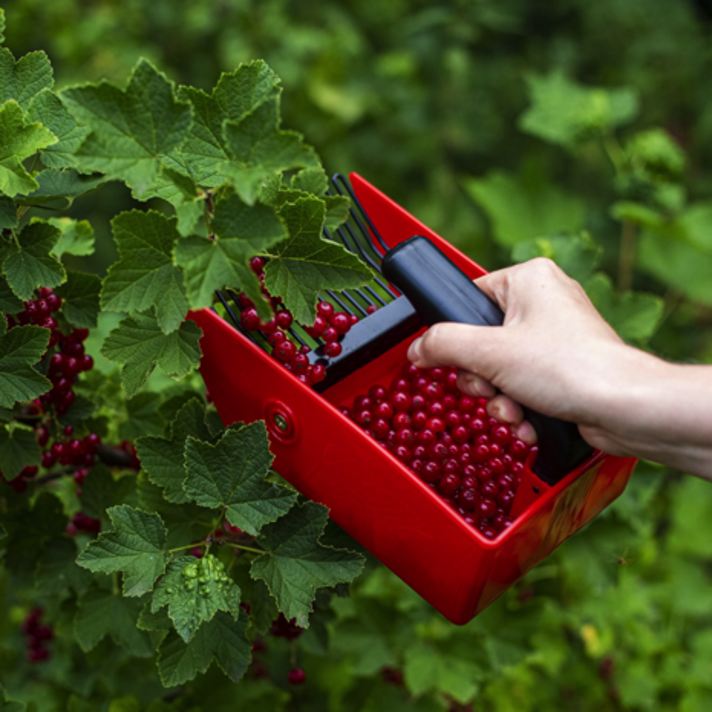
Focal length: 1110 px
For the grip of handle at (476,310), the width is 0.038 metres.
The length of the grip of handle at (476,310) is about 0.143 metres.
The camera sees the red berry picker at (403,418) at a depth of 0.611 metres.
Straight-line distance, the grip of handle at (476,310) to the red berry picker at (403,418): 0.083 metres.
